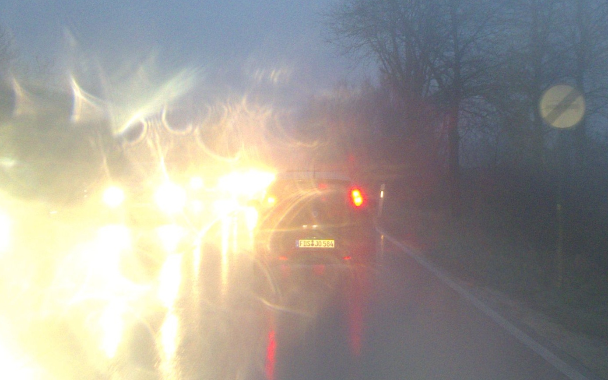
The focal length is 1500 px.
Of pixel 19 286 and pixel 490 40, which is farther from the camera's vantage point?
pixel 490 40

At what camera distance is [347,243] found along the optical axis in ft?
63.1

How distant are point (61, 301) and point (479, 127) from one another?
19.1 feet

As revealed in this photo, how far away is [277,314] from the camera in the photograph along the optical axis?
62.8 feet

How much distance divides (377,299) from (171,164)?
2279 centimetres

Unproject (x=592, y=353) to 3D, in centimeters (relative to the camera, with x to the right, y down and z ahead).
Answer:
(244, 138, 1267)

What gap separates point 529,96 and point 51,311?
6589mm

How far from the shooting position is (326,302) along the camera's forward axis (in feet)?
63.1

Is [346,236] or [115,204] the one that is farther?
[115,204]

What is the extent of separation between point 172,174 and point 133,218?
1606mm

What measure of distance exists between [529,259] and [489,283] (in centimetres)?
60

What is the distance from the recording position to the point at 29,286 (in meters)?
16.8

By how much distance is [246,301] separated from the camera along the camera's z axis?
64.0 feet

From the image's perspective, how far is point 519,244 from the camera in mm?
19147

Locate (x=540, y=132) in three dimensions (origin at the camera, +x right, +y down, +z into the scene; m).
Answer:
(3.01, -0.73, 19.03)

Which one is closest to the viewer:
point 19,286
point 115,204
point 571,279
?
point 19,286

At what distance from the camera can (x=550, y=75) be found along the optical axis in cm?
1905

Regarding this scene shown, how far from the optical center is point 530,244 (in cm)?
1912

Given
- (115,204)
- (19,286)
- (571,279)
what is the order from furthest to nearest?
(115,204) → (571,279) → (19,286)

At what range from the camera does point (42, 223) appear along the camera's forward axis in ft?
55.8

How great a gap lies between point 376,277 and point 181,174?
22.9 m

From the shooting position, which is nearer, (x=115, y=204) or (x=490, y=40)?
(x=490, y=40)

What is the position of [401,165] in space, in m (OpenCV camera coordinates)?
(3.06, -0.76, 46.97)
